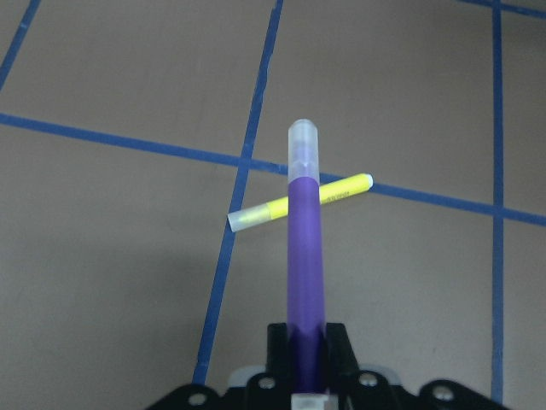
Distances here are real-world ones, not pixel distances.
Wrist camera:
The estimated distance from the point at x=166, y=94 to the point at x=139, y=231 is 13.7 cm.
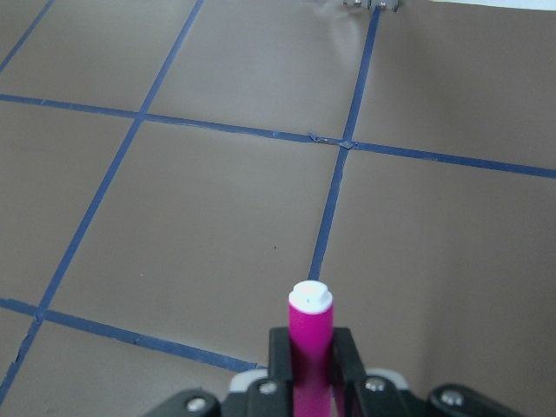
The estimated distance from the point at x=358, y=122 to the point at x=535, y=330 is 25.5 cm.
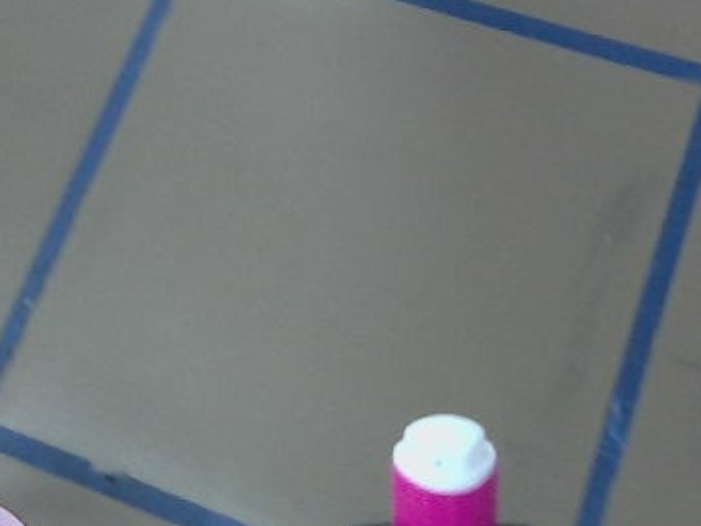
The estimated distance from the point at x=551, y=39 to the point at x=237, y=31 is 13.8 cm.
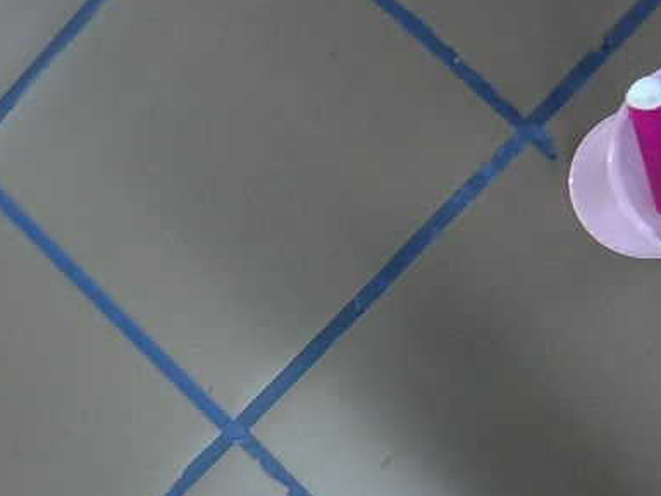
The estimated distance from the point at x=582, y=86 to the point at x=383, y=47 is 11.4 cm.
